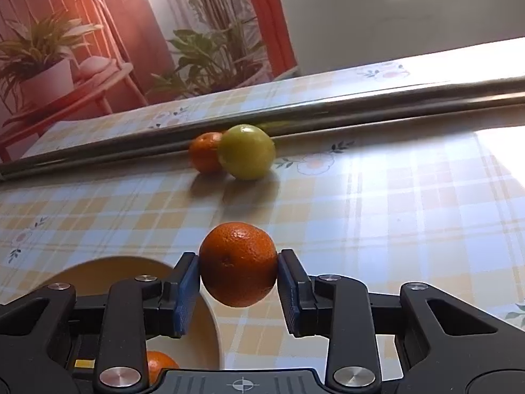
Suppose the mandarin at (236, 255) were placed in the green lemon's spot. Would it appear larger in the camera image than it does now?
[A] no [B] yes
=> A
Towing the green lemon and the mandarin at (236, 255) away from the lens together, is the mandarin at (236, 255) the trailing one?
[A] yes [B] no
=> A
